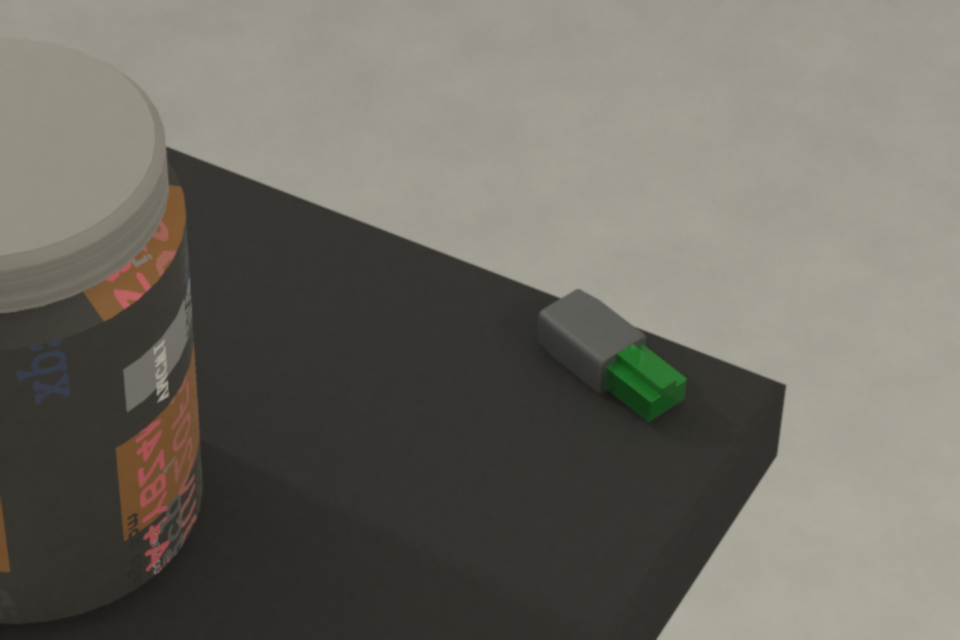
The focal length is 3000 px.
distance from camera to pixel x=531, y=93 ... 203.0 centimetres
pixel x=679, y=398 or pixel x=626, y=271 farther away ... Pixel x=626, y=271
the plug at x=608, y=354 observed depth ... 68.5 centimetres
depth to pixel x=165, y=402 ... 61.4 centimetres
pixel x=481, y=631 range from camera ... 64.0 centimetres
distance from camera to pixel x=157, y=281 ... 59.1 centimetres
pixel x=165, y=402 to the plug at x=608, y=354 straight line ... 11.8 centimetres
